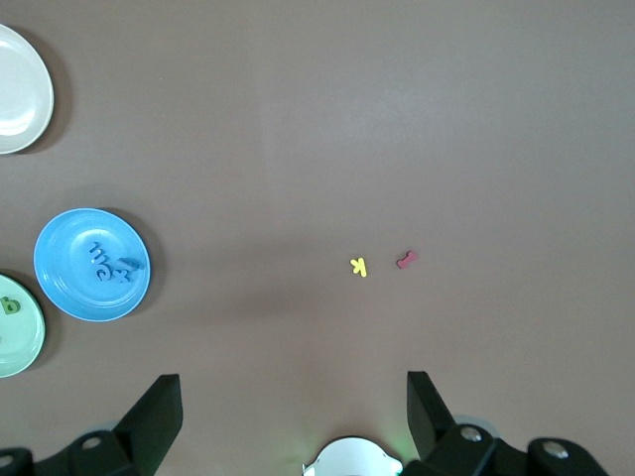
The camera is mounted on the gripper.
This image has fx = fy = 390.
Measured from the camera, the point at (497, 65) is 0.599 m away.
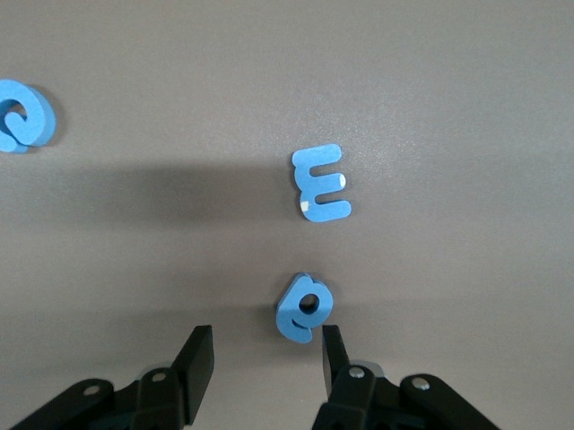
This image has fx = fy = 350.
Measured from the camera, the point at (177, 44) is 0.164 m away.
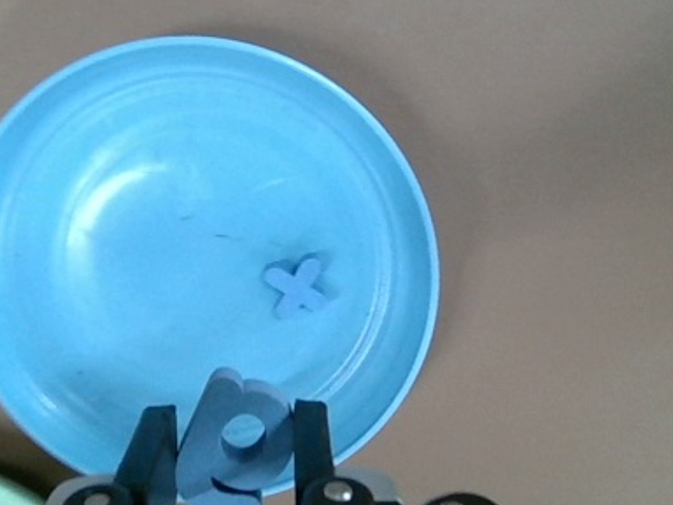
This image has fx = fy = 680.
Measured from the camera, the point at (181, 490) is 0.150 m away.
